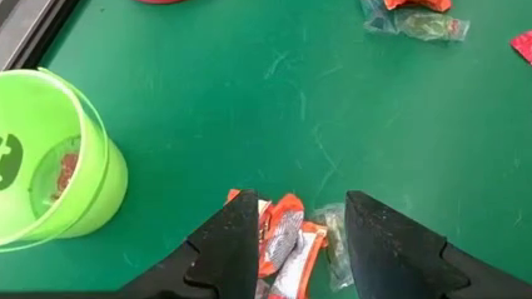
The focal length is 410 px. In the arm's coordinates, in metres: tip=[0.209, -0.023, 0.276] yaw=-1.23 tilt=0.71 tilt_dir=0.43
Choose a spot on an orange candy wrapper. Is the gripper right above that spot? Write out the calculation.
Orange candy wrapper: pixel (289, 289)
Where the gripper would land: (300, 264)
Gap right in the image ≈ -0.011 m
Gap up in the image ≈ -0.022 m
Image right, in the arm's axes = (cos(yaw), sin(yaw)) = (cos(-1.23), sin(-1.23)) = (0.334, -0.942)
Image up, in the arm's axes = (-sin(yaw), cos(yaw)) = (0.942, 0.334)
Move = gap right · image right + gap up · image up = -0.011 · (0.334, -0.942) + (-0.022) · (0.942, 0.334) = (-0.024, 0.003) m
Goal = tip + move = (0.209, -0.023) + (-0.024, 0.003) = (0.185, -0.020) m
Length of the move = √((-0.024)² + 0.003²) = 0.024 m
Lined up (within 0.02 m)? 0.024 ≥ 0.02, so no
